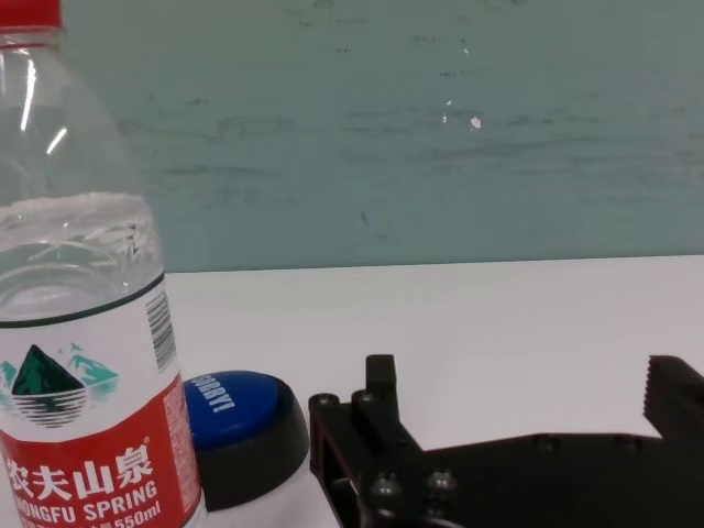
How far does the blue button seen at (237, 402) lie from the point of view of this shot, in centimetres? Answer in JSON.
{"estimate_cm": 32.0}
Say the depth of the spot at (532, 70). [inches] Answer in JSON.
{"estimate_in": 21.7}
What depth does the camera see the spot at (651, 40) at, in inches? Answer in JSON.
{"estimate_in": 20.8}
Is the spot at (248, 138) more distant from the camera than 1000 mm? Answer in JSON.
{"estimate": false}
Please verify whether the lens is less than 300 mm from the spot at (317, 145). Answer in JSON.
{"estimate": false}
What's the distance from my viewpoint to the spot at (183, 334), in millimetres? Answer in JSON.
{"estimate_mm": 523}
